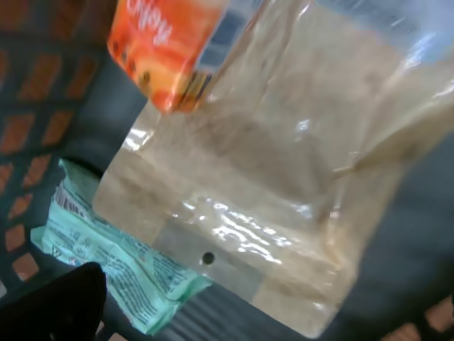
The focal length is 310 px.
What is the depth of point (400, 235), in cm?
18.4
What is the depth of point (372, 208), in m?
0.178
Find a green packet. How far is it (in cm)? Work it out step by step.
Pixel: (152, 284)
Edge pixels: (53, 199), (175, 311)
Size in pixels = √((175 − 53)² + (311 − 199)²) = 166 px
Physical size ≈ 10.8 cm
Distance = focal length × physical size / size in pixels = 310 × 10.8 / 166 = 20.2 cm
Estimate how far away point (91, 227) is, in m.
0.199
